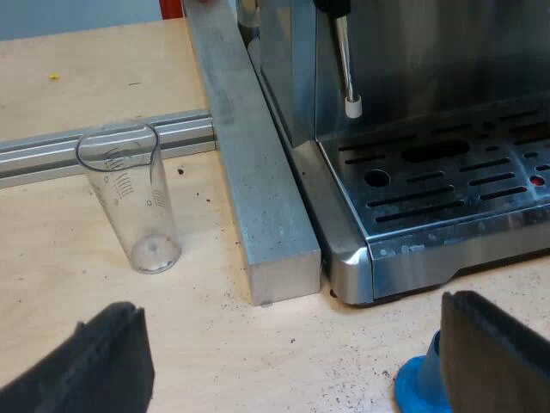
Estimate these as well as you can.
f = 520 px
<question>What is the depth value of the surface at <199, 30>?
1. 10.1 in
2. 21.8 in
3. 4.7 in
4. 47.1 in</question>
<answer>2.</answer>
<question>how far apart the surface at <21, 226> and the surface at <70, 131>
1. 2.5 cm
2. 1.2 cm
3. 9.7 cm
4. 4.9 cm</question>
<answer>3.</answer>
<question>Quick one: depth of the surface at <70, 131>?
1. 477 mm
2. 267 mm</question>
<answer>1.</answer>
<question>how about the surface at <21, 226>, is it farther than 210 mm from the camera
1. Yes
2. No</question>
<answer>1.</answer>
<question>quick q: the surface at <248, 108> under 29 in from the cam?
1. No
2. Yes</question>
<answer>2.</answer>
